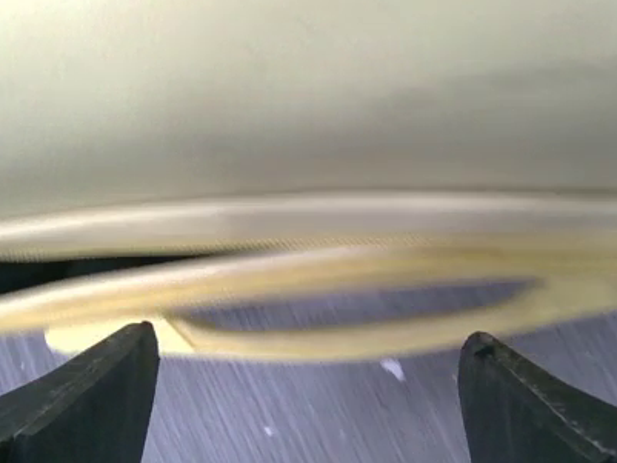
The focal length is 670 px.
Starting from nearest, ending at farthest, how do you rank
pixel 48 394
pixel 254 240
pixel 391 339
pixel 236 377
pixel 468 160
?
pixel 48 394 < pixel 468 160 < pixel 254 240 < pixel 391 339 < pixel 236 377

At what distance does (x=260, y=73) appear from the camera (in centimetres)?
11.5

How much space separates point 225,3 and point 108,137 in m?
0.040

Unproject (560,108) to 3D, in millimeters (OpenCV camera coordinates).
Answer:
(46, -22, 122)

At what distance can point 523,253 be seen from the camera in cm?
17.7

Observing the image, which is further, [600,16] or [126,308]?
[126,308]

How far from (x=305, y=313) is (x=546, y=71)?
0.197 metres

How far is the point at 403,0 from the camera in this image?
0.334ft

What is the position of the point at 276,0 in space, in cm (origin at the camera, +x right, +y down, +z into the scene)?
(-0.5, -3.5, 10.2)

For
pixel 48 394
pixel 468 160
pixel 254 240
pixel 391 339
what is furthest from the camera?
pixel 391 339

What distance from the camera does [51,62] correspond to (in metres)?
0.112

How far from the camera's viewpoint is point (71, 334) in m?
0.224

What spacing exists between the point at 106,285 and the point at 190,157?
7.4 cm

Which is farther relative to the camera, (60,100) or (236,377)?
(236,377)

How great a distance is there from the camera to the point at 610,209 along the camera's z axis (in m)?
0.153

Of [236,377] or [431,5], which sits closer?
[431,5]

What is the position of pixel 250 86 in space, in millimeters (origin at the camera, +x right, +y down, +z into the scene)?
(-10, -25, 117)

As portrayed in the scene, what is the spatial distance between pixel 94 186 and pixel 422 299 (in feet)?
0.553

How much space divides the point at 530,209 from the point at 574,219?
0.039 ft

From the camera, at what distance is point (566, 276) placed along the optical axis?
193 millimetres

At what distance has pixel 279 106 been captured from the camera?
122 millimetres

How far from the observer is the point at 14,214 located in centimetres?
16.2

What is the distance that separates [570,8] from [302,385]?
0.223 metres
